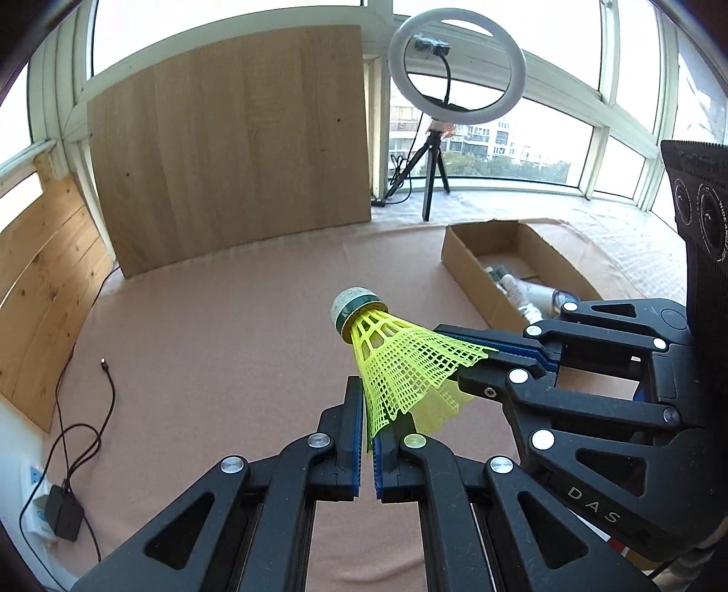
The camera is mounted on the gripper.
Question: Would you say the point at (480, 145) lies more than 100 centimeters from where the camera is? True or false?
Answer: false

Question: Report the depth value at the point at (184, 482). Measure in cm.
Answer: roughly 20.2 centimeters

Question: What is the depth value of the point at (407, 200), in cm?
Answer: roughly 62.0 centimeters

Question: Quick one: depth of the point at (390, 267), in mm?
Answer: roughly 433 millimeters

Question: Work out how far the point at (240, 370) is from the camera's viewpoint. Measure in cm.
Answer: roughly 30.2 centimeters

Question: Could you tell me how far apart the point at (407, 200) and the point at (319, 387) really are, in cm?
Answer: roughly 49.7 centimeters

